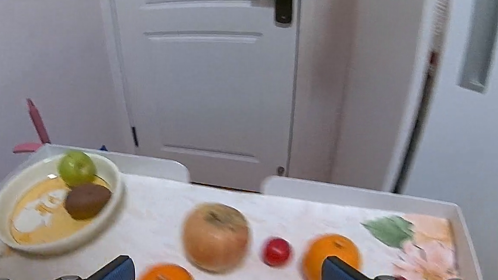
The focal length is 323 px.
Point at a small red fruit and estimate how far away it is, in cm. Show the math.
Location: (276, 251)
Edge pixels: (261, 252), (291, 252)
Apparent size = 291 − 261 = 30 px
Physical size ≈ 3.2 cm
Depth = focal length × physical size / apparent size = 323 × 3.2 / 30 = 34.5 cm
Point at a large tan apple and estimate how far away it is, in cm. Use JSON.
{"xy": [215, 237], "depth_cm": 30.6}
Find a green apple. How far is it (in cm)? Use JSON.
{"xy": [76, 167], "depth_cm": 42.6}
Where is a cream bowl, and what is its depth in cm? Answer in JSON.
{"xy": [2, 221], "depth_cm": 37.3}
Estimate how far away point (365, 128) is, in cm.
67.1
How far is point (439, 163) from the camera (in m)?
0.401
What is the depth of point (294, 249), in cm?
36.3
